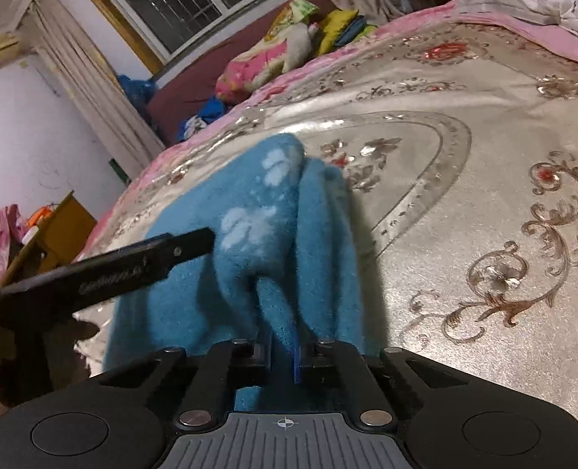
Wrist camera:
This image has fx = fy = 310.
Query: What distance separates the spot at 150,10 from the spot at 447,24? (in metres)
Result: 2.371
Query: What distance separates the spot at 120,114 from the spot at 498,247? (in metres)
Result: 2.519
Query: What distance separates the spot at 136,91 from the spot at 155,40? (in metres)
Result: 0.473
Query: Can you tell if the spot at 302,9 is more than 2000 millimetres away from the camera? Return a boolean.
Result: false
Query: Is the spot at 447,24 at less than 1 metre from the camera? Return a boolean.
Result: true
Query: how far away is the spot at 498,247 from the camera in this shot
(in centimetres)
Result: 15.3
